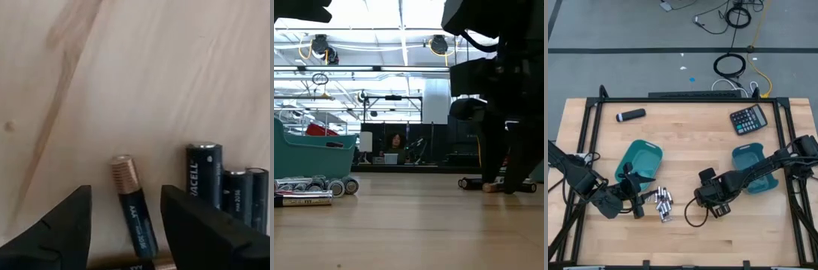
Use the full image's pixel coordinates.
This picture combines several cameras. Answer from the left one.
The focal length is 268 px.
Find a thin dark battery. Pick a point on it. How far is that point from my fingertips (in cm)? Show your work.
Where the fingertips would meet: pixel (126, 196), depth: about 10.9 cm
Thin dark battery: pixel (134, 209), depth: about 10.6 cm
Ahead = object depth - fingertip depth = 10.6 - 10.9 = -0.3 cm
Right of the fingertips: about 0.3 cm
Down from the fingertips: about 0.5 cm
Total distance = sqrt(ahead^2 + right^2 + down^2) = sqrt((-0.3)^2 + 0.3^2 + 0.5^2) = 0.7 cm
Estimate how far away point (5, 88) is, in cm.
9.5
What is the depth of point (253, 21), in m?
0.107
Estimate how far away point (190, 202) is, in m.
0.090
